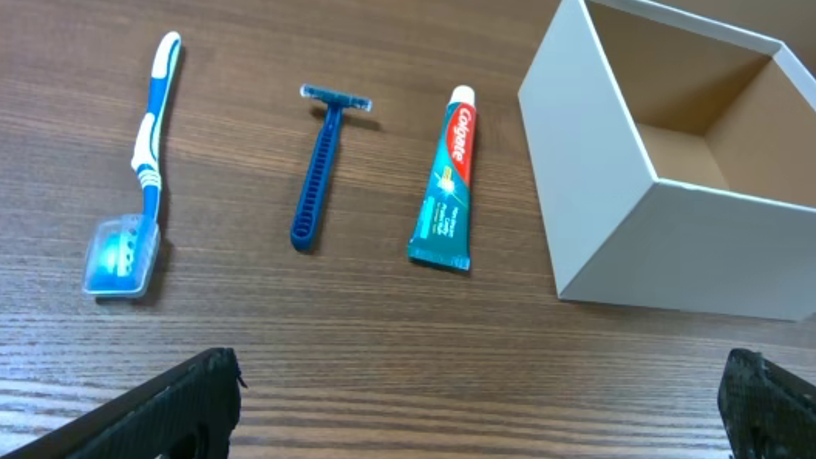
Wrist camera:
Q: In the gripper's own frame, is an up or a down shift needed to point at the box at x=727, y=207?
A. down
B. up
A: A
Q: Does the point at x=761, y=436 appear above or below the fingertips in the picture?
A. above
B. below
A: B
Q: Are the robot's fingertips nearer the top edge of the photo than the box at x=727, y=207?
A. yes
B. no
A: B
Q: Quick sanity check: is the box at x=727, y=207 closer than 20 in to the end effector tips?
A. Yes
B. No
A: A
